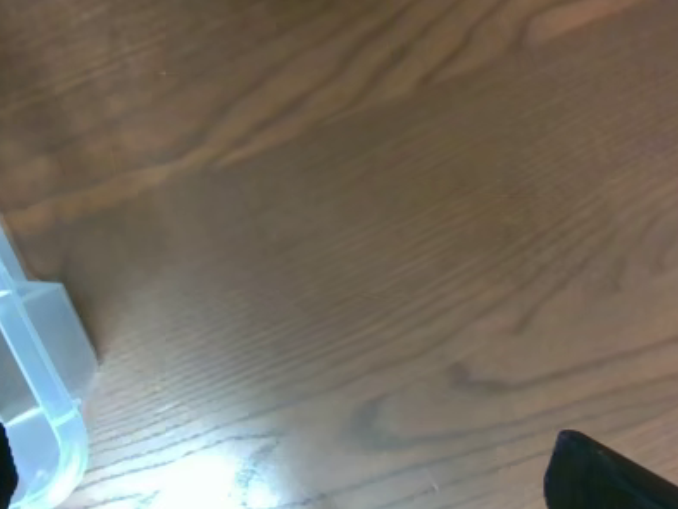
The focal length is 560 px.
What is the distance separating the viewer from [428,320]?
379 millimetres

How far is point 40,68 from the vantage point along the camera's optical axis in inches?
12.85

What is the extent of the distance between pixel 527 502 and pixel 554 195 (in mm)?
210

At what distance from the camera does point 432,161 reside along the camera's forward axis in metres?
0.376

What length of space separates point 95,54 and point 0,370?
20.4 centimetres

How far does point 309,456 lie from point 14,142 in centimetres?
27.5

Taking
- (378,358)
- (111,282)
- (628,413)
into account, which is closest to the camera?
(111,282)

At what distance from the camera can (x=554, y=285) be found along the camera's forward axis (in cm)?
39.6

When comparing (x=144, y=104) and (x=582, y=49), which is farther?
(x=582, y=49)

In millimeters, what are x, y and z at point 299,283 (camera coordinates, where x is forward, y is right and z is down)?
(362, -27, 19)

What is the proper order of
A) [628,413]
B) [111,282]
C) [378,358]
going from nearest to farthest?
[111,282] → [378,358] → [628,413]

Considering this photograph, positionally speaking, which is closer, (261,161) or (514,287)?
(261,161)

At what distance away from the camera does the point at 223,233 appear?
35.1 centimetres

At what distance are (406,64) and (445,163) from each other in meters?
0.068

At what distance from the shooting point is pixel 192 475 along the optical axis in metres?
0.352

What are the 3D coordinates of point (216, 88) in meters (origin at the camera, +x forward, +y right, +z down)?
(0.348, -0.078, -0.104)

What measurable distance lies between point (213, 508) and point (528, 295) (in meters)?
0.253

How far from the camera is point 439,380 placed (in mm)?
382

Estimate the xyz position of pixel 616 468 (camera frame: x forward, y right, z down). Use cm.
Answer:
(8.1, 3.8, 2.9)

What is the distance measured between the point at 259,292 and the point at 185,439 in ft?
0.350

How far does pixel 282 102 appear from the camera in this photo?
14.02 inches

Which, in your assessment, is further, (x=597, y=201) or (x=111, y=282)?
(x=597, y=201)

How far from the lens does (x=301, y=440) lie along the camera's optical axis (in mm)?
365
